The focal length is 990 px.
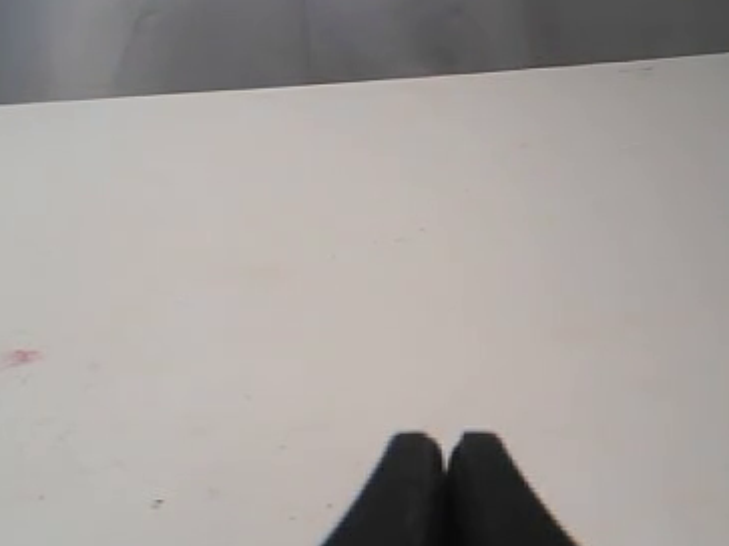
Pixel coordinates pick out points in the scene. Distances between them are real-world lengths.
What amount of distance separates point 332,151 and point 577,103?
16.0cm

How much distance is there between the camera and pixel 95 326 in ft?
1.553

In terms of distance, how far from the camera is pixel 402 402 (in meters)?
0.406

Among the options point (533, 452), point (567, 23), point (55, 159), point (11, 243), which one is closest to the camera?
point (533, 452)

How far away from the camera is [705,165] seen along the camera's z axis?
543 millimetres

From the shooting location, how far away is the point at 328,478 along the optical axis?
374 mm

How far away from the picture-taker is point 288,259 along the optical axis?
0.505 meters

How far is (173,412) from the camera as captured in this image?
41.5cm

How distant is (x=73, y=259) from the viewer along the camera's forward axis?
52.6cm

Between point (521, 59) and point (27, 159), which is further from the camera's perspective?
point (521, 59)

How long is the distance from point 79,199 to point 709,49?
513 millimetres

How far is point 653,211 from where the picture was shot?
1.669 feet

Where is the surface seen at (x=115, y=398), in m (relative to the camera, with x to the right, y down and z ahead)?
(-0.105, 0.053, 0.428)

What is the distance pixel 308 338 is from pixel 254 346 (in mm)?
24

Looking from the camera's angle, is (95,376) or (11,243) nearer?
(95,376)

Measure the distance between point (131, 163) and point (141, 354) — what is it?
19.8 centimetres

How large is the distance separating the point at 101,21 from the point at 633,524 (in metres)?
0.622

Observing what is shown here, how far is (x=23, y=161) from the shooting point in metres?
0.630

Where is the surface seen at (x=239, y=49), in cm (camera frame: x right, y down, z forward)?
(-9.9, -18.0, 80.9)

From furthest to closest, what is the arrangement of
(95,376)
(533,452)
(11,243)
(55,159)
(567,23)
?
(567,23) > (55,159) > (11,243) > (95,376) > (533,452)

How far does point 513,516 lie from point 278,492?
0.288 meters

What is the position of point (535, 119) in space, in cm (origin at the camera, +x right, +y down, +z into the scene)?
(10.6, -9.6, 61.3)

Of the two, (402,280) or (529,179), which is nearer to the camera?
(402,280)
